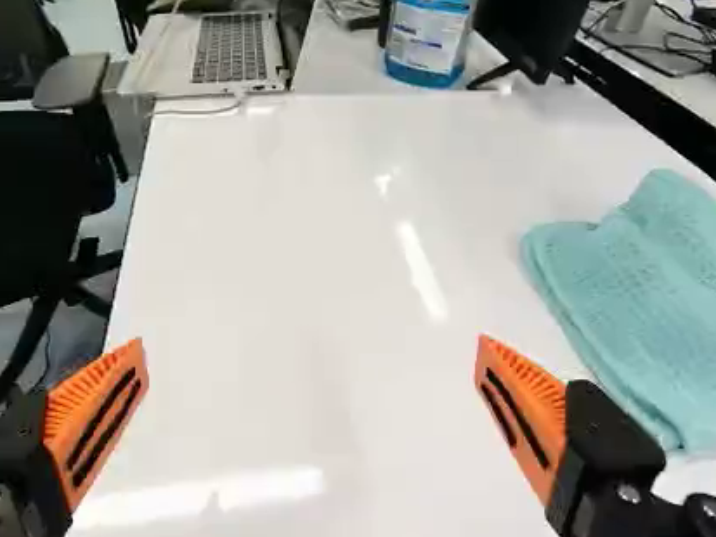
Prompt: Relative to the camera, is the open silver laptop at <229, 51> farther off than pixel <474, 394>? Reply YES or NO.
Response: YES.

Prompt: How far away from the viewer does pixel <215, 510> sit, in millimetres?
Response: Roughly 211mm.

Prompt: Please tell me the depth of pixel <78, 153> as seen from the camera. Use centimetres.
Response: Roughly 75.0cm.

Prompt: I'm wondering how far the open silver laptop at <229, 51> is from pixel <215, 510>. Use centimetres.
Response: Roughly 60.7cm.

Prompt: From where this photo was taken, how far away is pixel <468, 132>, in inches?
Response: Roughly 20.1in.

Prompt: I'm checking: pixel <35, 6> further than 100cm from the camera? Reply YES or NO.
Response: NO.

